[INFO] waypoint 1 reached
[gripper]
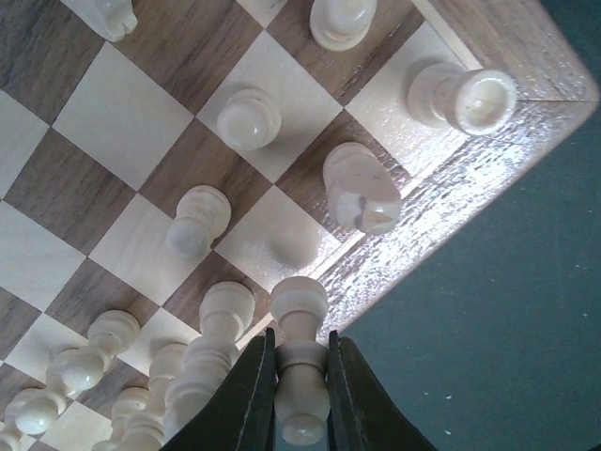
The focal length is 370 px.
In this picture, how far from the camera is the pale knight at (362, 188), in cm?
8.0 centimeters
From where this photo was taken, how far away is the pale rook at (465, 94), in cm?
7.5 centimeters
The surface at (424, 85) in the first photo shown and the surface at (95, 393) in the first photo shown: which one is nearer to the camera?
the surface at (424, 85) in the first photo shown
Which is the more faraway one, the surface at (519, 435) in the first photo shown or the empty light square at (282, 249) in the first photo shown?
the surface at (519, 435) in the first photo shown
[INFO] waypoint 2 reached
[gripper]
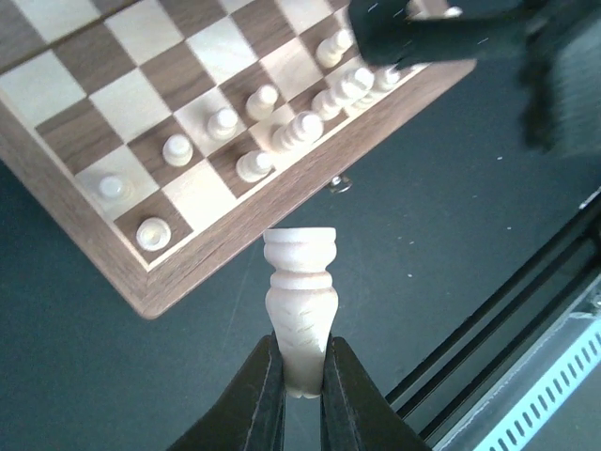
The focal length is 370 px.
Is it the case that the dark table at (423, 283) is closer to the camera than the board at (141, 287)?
no
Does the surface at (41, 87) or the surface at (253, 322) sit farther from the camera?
the surface at (253, 322)
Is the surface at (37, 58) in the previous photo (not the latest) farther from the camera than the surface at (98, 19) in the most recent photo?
no
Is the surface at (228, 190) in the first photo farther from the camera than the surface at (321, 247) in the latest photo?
yes
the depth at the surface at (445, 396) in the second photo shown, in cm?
29.7 centimeters
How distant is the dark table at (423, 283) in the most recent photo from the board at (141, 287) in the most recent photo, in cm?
20.4 centimeters
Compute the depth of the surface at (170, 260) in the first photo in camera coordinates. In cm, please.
12.3 centimeters
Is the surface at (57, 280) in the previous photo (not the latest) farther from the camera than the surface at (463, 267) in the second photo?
no
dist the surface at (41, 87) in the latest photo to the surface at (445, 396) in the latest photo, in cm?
34.3 centimeters
